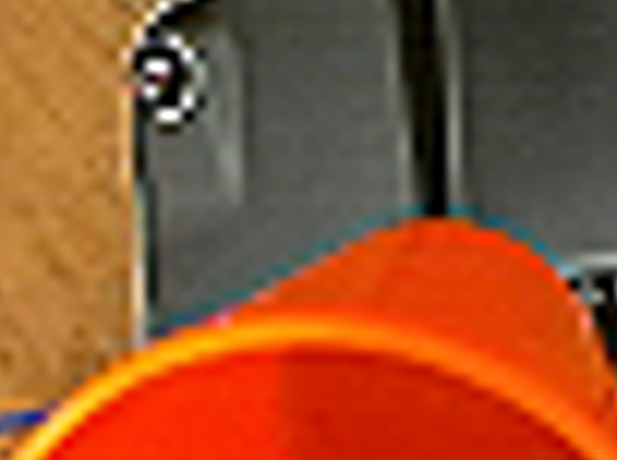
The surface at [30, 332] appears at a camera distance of 1266 millimeters.
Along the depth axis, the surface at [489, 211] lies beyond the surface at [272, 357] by 409 millimeters.
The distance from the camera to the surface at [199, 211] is 678 millimeters.
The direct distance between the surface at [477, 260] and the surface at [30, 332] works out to 1147 millimeters.
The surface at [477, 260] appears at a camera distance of 169 millimeters.
